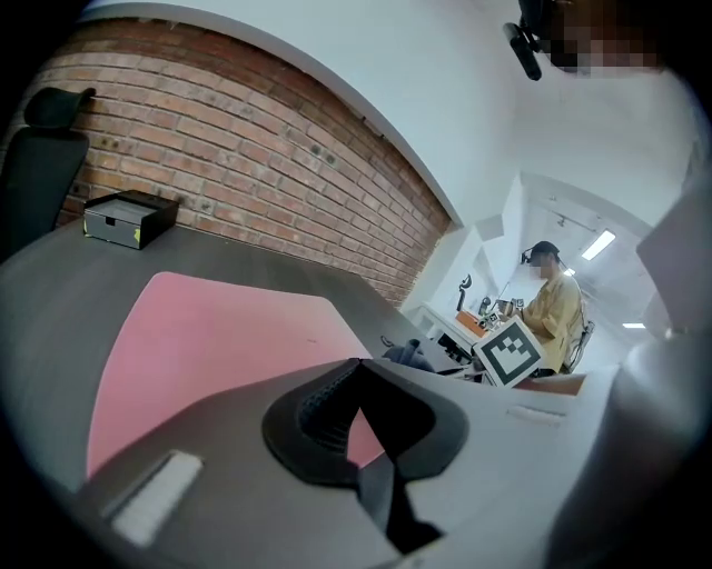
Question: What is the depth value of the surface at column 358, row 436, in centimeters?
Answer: Roughly 18.4 cm from the viewpoint.

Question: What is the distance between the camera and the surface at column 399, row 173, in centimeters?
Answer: The surface at column 399, row 173 sits about 79.4 cm away.

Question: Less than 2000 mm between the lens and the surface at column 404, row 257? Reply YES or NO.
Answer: YES

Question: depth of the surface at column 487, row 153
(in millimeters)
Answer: About 812 mm.

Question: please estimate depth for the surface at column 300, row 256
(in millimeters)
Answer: The depth is 740 mm.

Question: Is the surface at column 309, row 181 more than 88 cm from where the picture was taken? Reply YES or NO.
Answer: NO

